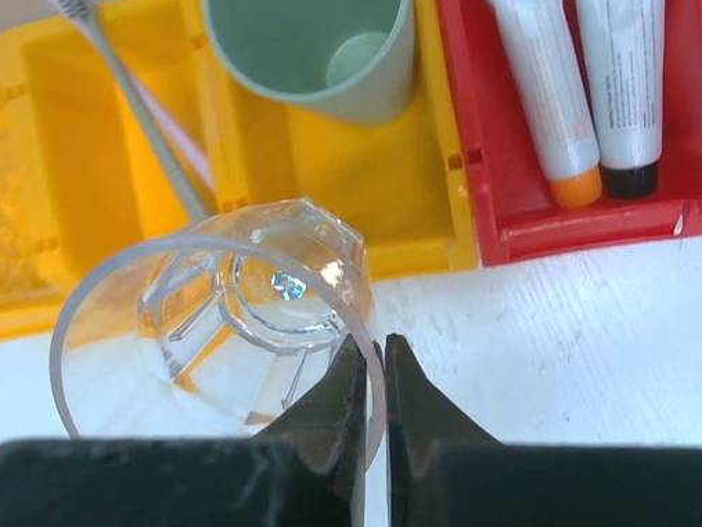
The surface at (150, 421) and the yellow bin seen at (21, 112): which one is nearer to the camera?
In this photo, of the surface at (150, 421) and the yellow bin seen at (21, 112), the one closer to the camera is the surface at (150, 421).
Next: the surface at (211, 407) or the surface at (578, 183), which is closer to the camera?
When the surface at (211, 407) and the surface at (578, 183) are compared by distance to the camera, the closer is the surface at (211, 407).
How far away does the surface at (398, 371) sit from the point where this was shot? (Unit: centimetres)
The range from the camera to the surface at (398, 371) is 11.0 cm.
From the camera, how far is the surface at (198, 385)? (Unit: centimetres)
In this image, the depth of the surface at (198, 385) is roughly 18.1 cm.
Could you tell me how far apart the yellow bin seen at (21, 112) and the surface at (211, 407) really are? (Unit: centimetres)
Going straight from the yellow bin seen at (21, 112) to the surface at (211, 407) covers 23.8 cm.
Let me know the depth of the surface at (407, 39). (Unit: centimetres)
The range from the camera to the surface at (407, 39) is 23.5 cm.
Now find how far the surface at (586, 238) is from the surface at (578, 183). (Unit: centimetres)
The estimated distance from the surface at (586, 238) to the surface at (578, 183) is 3.0 cm.
